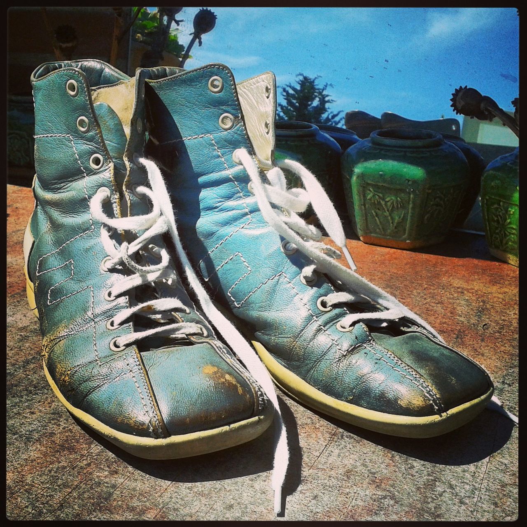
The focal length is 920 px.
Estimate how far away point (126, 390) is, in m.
0.431
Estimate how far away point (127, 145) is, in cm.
48.8
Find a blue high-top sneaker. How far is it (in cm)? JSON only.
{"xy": [122, 281], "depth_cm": 47.2}
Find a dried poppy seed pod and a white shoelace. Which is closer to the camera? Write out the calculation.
Dried poppy seed pod: pixel (481, 107), depth ≈ 78.4 cm
White shoelace: pixel (214, 316), depth ≈ 48.9 cm
Depths: 48.9 < 78.4
Closer to the camera: white shoelace
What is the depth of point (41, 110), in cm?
49.8
